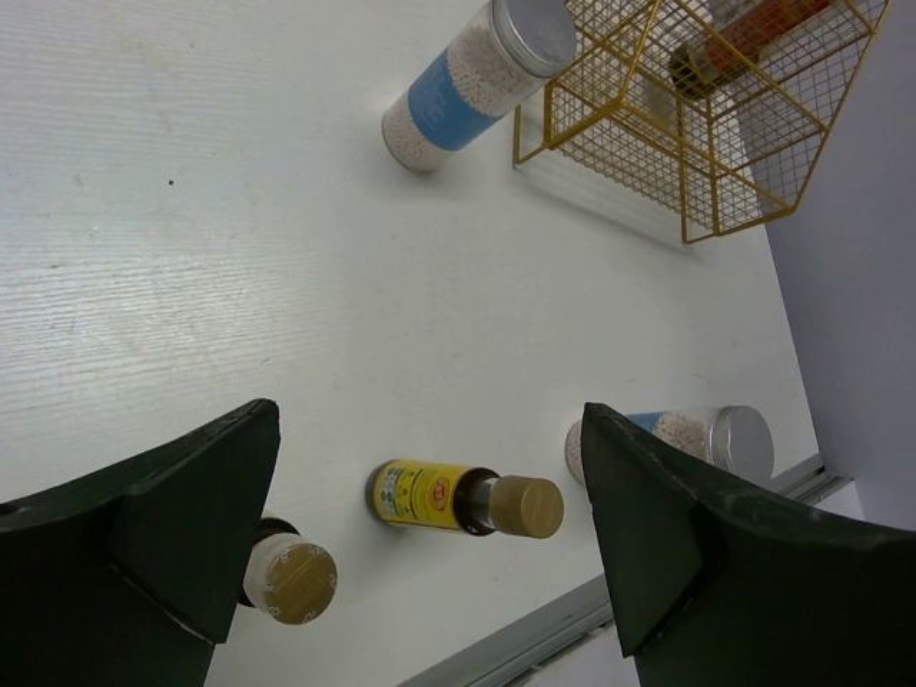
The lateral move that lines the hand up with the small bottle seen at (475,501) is 20 mm right.
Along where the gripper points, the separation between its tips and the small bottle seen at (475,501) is 41 mm.
